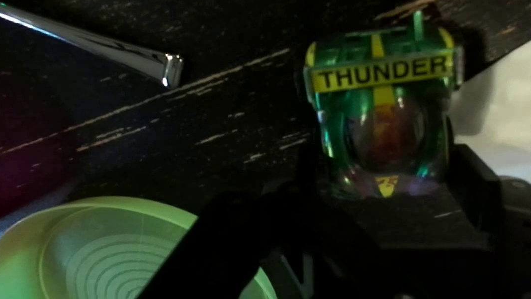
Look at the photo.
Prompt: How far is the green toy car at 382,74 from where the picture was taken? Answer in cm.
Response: 13.0 cm

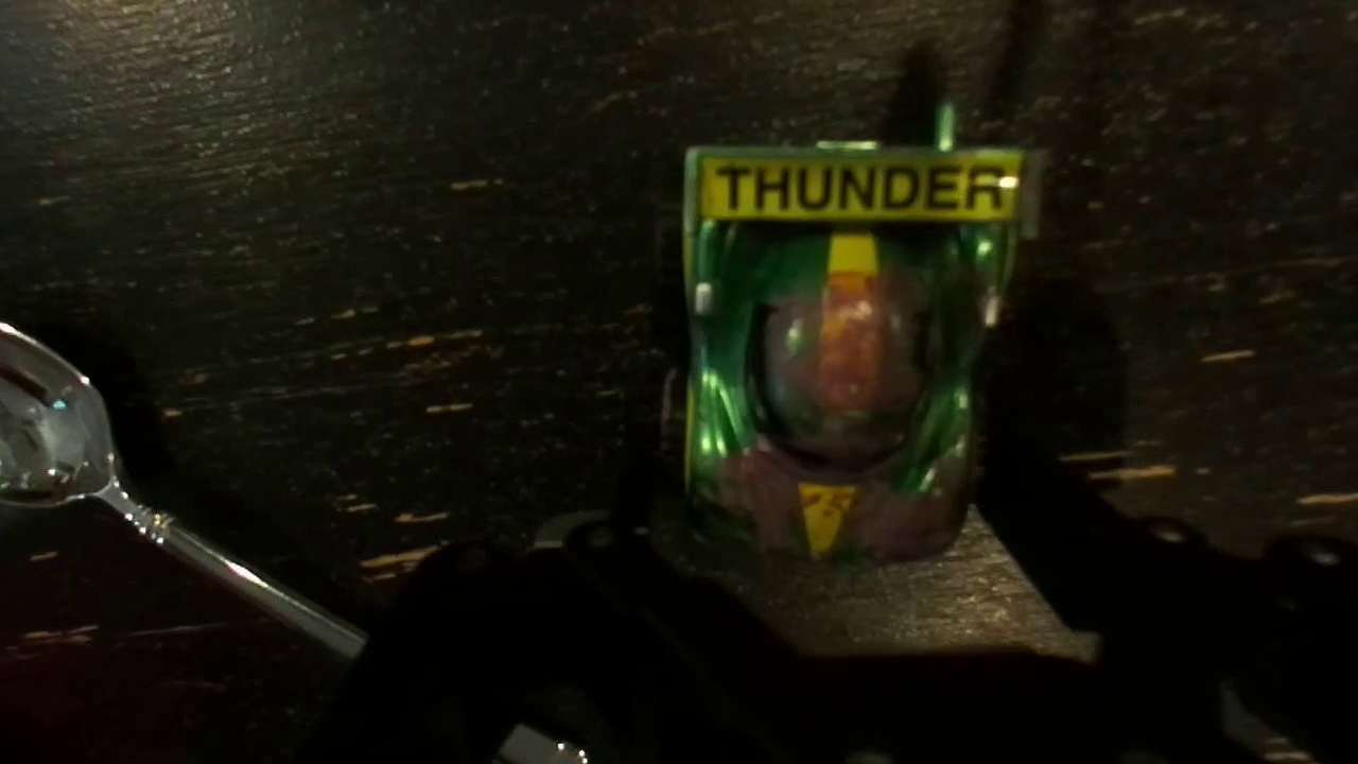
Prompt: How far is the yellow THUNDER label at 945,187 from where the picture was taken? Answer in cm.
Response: 11.7 cm

